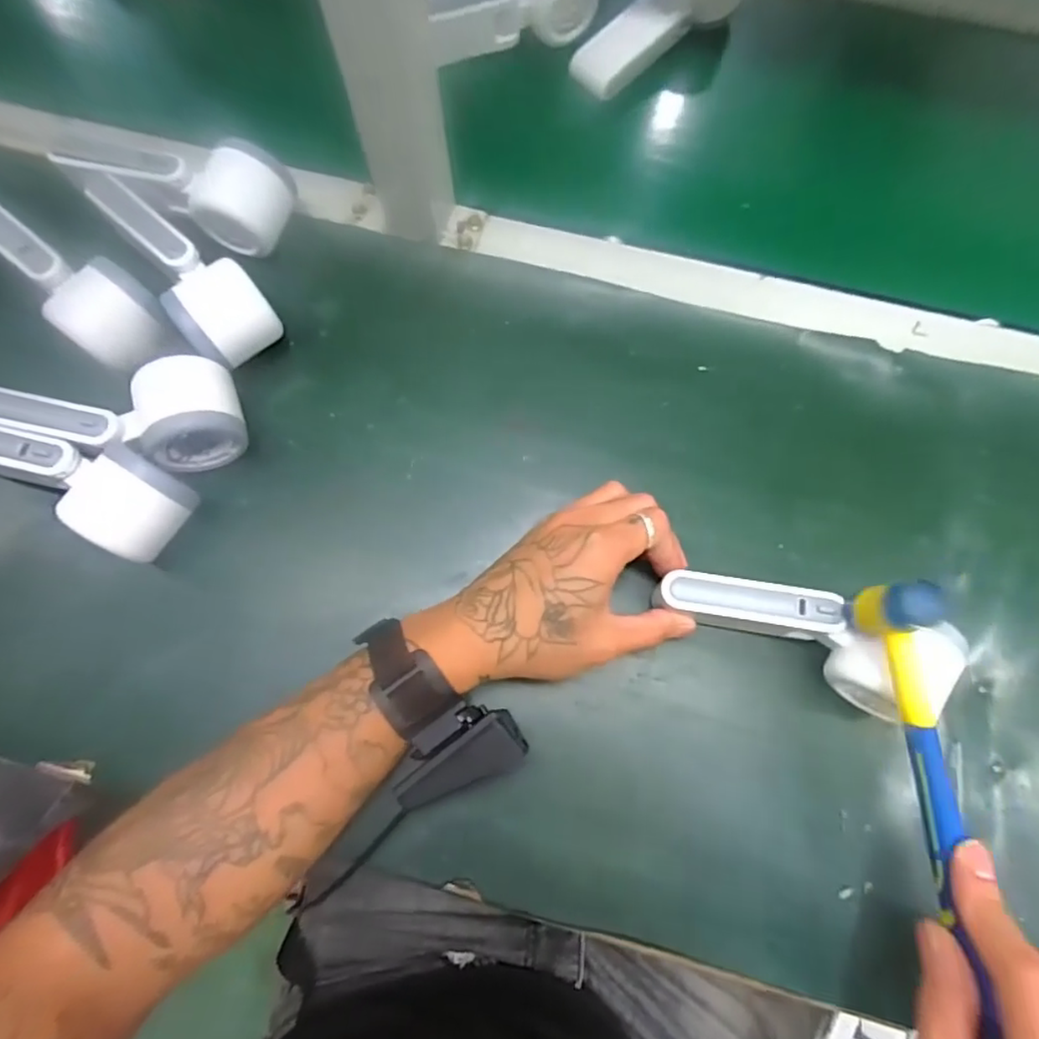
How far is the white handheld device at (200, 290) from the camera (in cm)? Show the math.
Endpoints: (98, 172), (241, 366)
True size ~ 16.2 cm
Apparent size = sqrt((241 - 98)**2 + (366 - 172)**2) = 241 px
Focal length ~ 620 px
Depth = focal length * true size / apparent size = 620 * 16.2 / 241 = 41.7 cm
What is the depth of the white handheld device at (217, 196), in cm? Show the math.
Endpoints: (58, 146), (271, 252)
True size ~ 16.4 cm
Apparent size = sqrt((271 - 58)**2 + (252 - 146)**2) = 238 px
Depth = focal length * true size / apparent size = 620 * 16.4 / 238 = 42.7 cm
